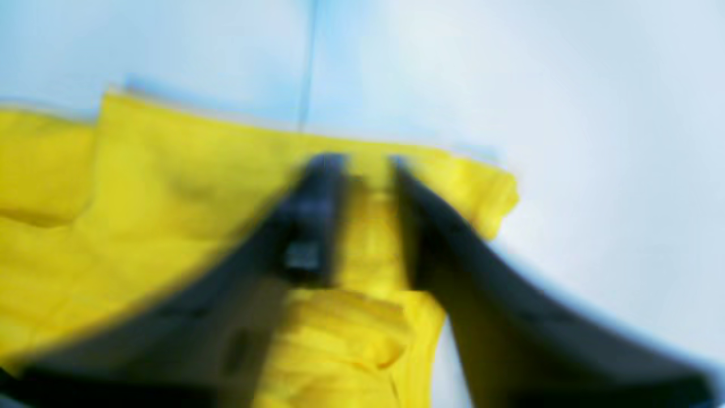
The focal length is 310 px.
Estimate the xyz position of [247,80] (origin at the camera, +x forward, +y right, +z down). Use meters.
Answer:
(0.184, -0.069, -0.074)

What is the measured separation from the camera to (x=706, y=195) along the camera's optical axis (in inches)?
6.67

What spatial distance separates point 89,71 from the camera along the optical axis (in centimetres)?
19.5

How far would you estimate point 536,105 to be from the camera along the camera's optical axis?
170 millimetres

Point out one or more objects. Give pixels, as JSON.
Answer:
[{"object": "t-shirt", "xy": [142, 199]}]

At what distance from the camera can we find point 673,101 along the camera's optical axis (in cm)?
16.2

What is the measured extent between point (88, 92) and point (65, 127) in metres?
0.033

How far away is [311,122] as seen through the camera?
18.4 centimetres

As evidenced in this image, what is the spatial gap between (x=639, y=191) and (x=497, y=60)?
0.109m

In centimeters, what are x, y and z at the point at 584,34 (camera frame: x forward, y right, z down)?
(16.1, 11.5, -8.9)

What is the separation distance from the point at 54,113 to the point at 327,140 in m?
0.184

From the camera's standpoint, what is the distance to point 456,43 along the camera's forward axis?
0.169m

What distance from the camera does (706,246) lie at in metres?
0.175

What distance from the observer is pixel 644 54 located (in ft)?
0.523

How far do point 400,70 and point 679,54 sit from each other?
0.144m
